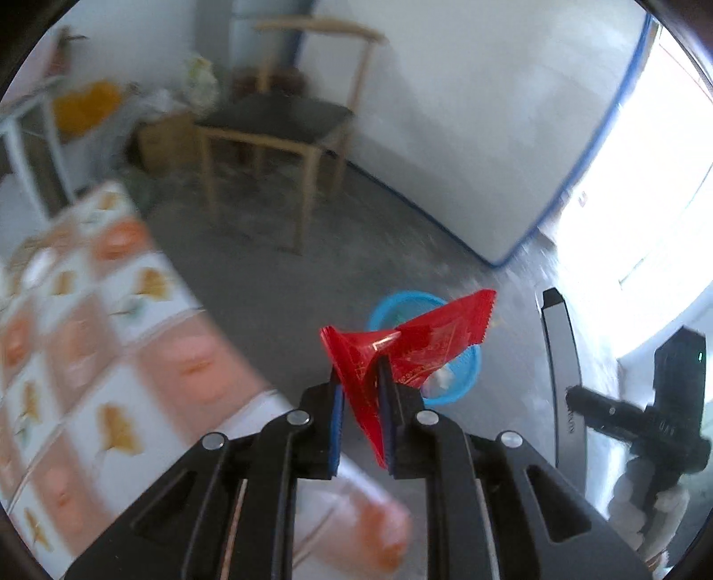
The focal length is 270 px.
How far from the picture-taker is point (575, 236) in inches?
62.38

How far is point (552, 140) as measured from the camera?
0.622m

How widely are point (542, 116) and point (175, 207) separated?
1.390 meters

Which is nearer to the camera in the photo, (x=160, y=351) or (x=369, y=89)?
(x=160, y=351)

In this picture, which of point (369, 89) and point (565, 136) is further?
point (369, 89)

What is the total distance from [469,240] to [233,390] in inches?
43.02

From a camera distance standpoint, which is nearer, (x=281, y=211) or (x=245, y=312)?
(x=245, y=312)

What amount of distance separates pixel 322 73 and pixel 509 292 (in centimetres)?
135.9

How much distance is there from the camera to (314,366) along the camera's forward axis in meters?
0.678

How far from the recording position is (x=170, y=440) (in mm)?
136

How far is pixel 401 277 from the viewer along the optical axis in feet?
2.963

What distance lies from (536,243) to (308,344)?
1.363 meters

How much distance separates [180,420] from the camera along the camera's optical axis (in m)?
0.146

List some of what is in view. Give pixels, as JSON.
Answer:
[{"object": "red wrapper", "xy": [401, 348]}]

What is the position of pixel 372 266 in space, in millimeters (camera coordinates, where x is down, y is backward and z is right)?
(-115, -904, 52)

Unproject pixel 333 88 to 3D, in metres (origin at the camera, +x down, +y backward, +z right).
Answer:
(-1.030, -1.034, -0.110)

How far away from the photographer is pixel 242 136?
0.559 metres

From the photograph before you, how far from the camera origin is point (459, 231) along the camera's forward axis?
1.067 meters
